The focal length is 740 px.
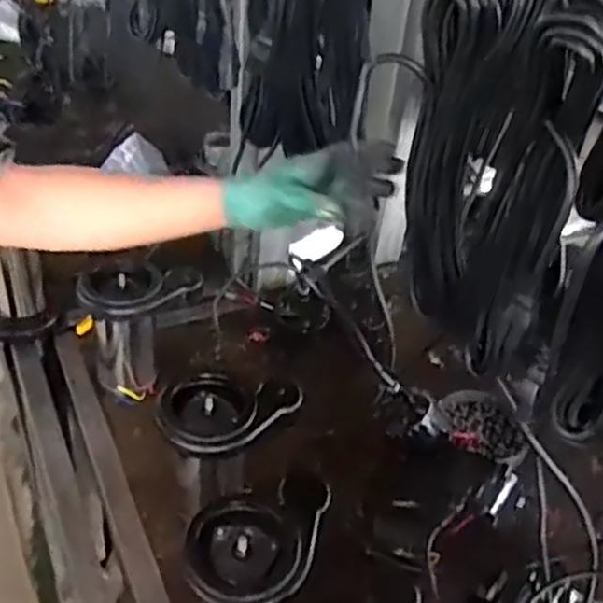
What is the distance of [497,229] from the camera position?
0.617 metres

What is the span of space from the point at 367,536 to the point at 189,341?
1.724ft

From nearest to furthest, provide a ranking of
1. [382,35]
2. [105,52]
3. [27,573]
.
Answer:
1. [382,35]
2. [27,573]
3. [105,52]

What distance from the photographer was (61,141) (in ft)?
5.896

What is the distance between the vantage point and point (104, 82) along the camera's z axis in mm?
1870

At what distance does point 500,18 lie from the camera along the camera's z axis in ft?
1.873

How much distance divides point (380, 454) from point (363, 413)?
0.072 metres

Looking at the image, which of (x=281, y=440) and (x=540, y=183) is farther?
(x=281, y=440)

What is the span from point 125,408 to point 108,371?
0.060 meters

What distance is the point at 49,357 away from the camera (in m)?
1.160

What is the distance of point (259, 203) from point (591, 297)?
1.064 feet

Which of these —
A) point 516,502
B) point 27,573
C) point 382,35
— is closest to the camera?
point 516,502

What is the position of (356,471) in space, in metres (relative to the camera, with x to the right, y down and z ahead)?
(0.072, 0.227, 0.993)

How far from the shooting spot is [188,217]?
761mm

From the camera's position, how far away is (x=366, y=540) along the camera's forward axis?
87.7 centimetres

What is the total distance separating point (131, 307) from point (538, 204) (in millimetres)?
600

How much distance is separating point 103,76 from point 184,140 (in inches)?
10.32

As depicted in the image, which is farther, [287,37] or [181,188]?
[287,37]

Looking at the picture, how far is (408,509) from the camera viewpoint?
0.956m

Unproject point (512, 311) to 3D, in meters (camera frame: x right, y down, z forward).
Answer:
(0.165, 0.008, 0.585)

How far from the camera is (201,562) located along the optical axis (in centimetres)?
70.1

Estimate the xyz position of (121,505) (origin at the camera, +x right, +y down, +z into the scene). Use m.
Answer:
(-0.229, 0.260, 0.939)

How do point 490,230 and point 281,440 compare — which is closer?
point 490,230
